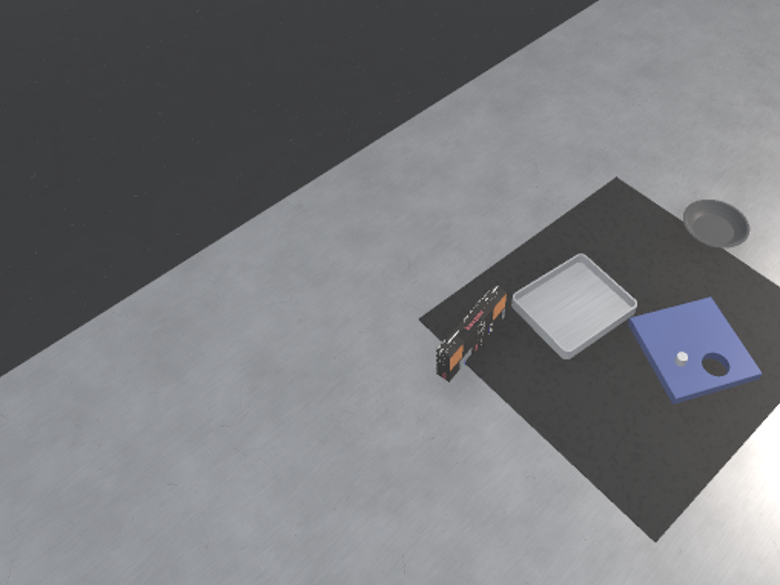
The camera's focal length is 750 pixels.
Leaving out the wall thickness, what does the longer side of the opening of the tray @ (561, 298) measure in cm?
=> 10.4 cm.
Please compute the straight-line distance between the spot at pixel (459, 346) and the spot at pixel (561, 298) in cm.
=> 15.4 cm.
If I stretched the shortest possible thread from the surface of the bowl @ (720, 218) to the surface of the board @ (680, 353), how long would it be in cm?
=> 7.2 cm.
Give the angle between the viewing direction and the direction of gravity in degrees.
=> 37 deg.
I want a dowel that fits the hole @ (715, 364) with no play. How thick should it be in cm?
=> 2.9 cm.
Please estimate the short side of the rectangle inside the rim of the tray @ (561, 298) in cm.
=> 8.8 cm.
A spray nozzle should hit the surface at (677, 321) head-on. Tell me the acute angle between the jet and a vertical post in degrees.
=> 0 deg.
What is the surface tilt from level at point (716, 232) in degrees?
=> 0 deg.
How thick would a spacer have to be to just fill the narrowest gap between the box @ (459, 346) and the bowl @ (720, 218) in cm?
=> 25.2 cm.
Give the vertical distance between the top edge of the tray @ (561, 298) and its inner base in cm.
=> 1.3 cm.
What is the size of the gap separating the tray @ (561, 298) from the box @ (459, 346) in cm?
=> 1.6 cm.
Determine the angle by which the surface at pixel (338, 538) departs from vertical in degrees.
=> 90 deg.
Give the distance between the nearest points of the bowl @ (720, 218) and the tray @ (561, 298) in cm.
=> 12.3 cm.
